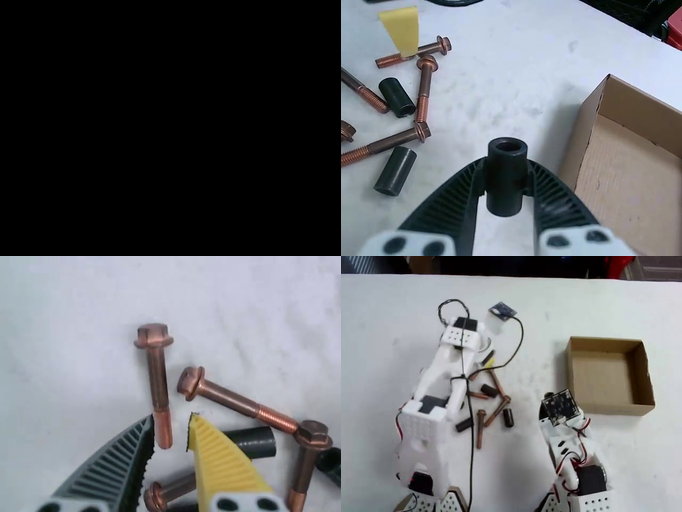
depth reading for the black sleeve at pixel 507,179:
0.12 meters
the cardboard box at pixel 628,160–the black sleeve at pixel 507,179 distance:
0.18 meters
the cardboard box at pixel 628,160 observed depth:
0.25 meters
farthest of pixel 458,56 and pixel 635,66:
pixel 635,66
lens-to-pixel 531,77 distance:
0.28 meters
